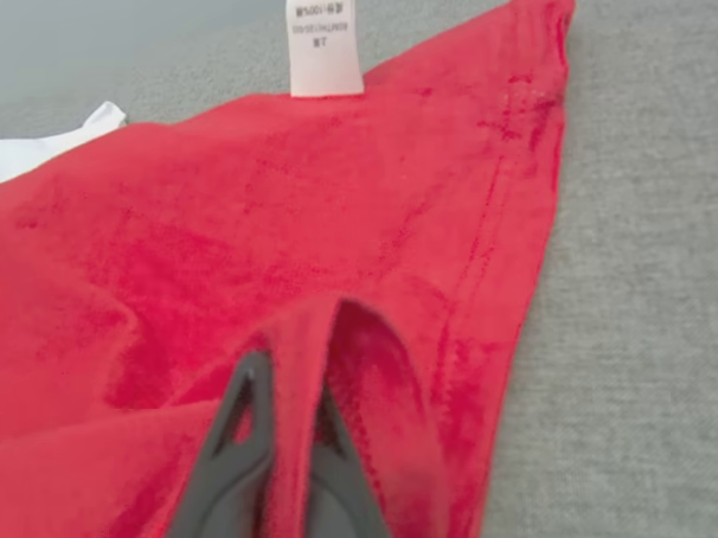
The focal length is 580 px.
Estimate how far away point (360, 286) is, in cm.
14.6
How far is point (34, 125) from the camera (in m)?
0.328
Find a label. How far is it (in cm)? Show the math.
Position in the image: (319, 6)
Endpoints: (288, 41), (356, 37)
Span in pixels = √((356 − 288)² + (41 − 37)²) = 68 px
Physical span ≈ 2.1 cm
Depth = focal length × physical span / span in pixels = 580 × 2.1 / 68 = 17.9 cm
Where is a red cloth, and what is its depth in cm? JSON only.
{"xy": [25, 332], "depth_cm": 16.5}
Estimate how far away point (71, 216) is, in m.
0.174
